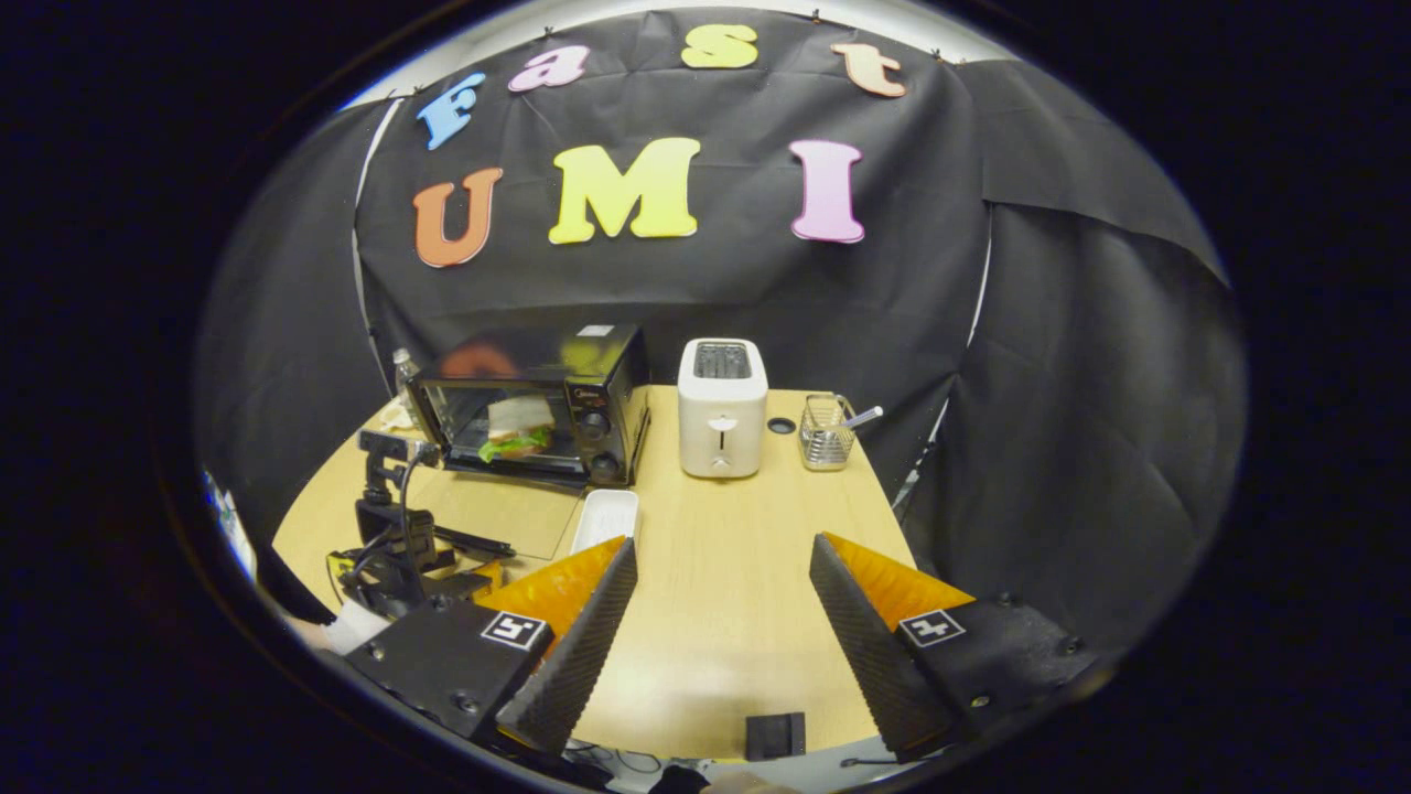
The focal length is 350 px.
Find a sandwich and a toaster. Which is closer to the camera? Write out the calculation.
Sandwich: pixel (521, 420), depth ≈ 52.3 cm
Toaster: pixel (722, 387), depth ≈ 46.8 cm
Compare the depths: 46.8 < 52.3
Closer to the camera: toaster
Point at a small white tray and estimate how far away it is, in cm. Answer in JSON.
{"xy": [610, 505], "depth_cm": 45.0}
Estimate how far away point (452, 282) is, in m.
0.756
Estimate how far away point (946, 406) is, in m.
0.861
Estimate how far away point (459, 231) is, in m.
0.678
